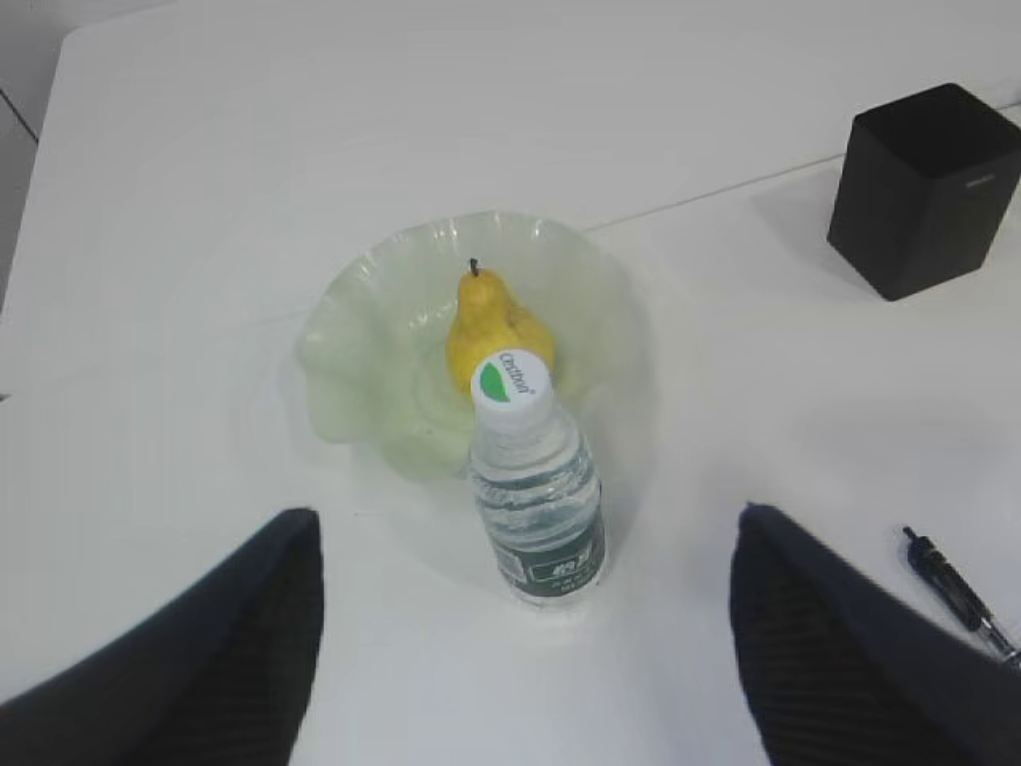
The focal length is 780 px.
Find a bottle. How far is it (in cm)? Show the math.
Pixel: (533, 469)
Edges: (476, 496), (592, 460)
Size in the image = √((592 - 476)² + (496 - 460)²) = 121 px
True size ≈ 5.4 cm
Depth = focal length · true size / size in the image = 780 · 5.4 / 121 = 34.8 cm
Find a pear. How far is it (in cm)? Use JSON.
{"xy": [495, 323], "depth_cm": 47.3}
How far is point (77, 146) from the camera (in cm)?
79.6
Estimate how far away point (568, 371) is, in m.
0.52
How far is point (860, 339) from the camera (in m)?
0.51
